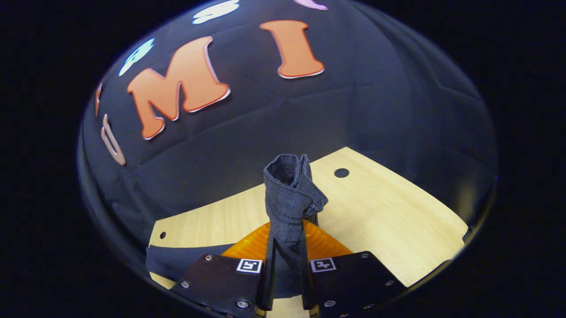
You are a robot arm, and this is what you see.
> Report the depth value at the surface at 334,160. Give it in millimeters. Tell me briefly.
Along the camera's viewing axis, the surface at 334,160 is 596 mm out.
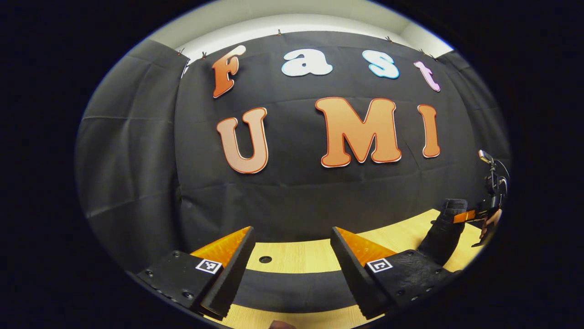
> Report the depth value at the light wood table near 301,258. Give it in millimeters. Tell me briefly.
Along the camera's viewing axis, the light wood table near 301,258 is 459 mm out.
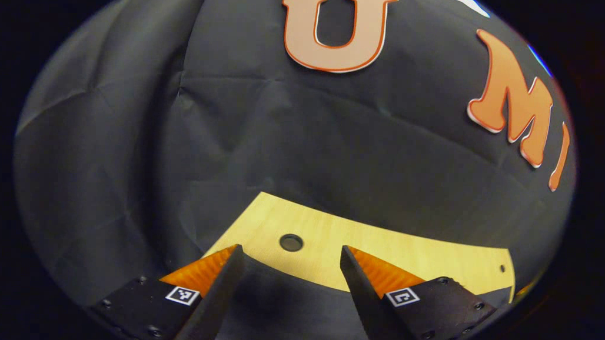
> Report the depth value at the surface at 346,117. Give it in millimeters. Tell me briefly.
Along the camera's viewing axis, the surface at 346,117 is 381 mm out.
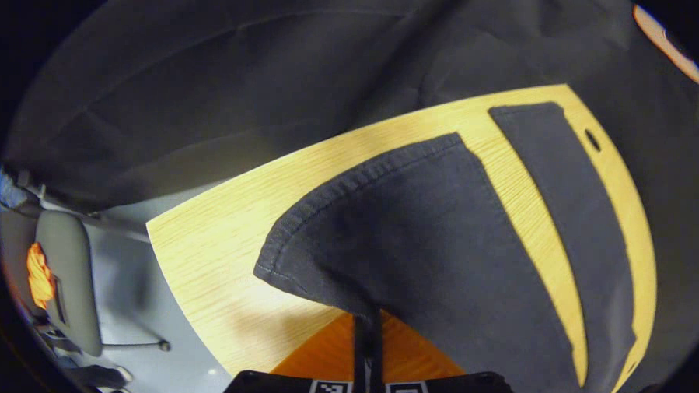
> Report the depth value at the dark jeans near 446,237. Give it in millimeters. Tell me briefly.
Along the camera's viewing axis, the dark jeans near 446,237 is 169 mm out.
